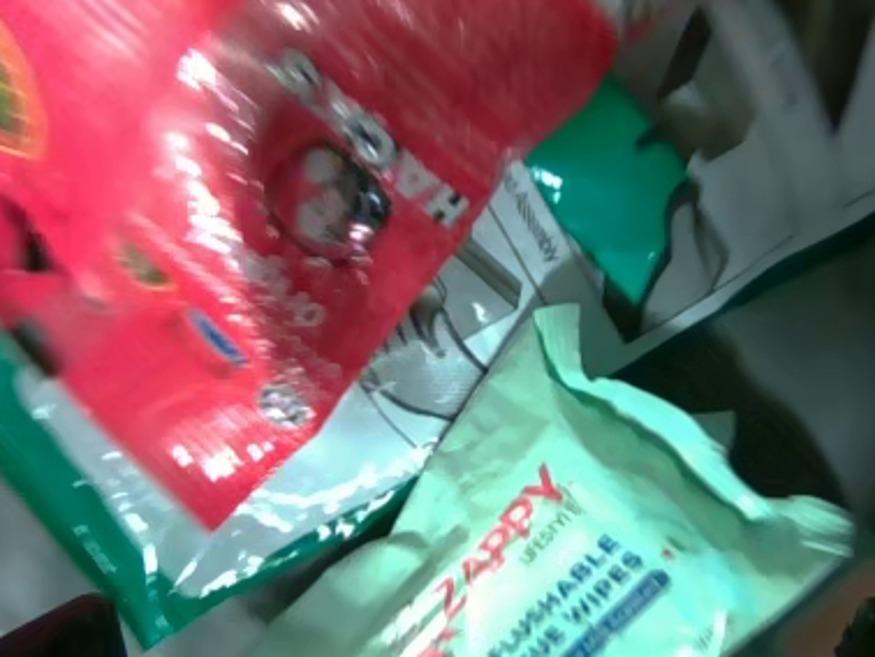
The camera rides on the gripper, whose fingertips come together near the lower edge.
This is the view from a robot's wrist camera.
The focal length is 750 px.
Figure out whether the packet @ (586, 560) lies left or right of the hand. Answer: right
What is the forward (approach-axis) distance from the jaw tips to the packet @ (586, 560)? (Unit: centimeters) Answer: 3.5 cm
